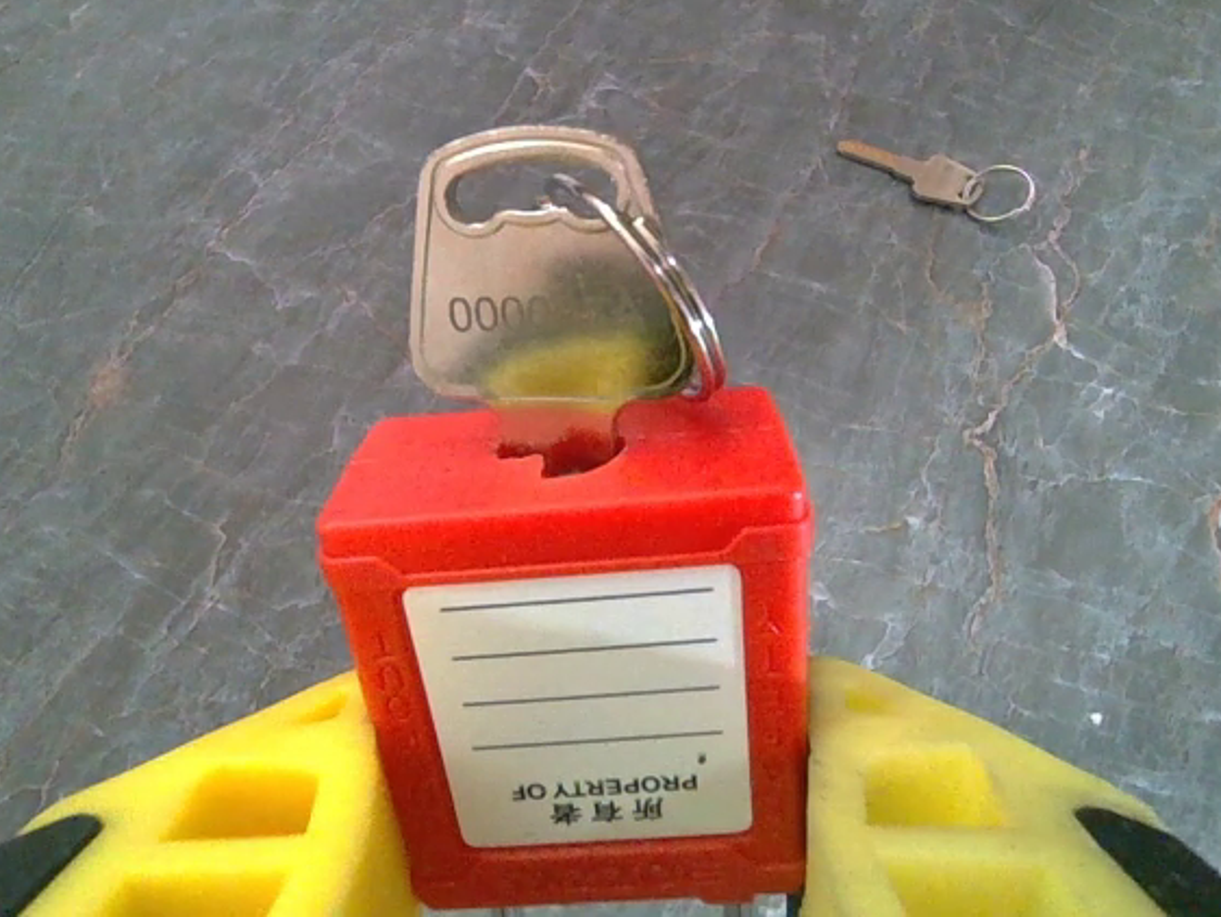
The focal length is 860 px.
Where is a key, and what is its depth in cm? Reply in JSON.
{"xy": [941, 179], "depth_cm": 30.2}
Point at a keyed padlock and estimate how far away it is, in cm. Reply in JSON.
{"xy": [578, 644], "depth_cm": 6.8}
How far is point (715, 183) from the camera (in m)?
0.309
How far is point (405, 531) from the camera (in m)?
0.065
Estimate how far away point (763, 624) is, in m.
0.067
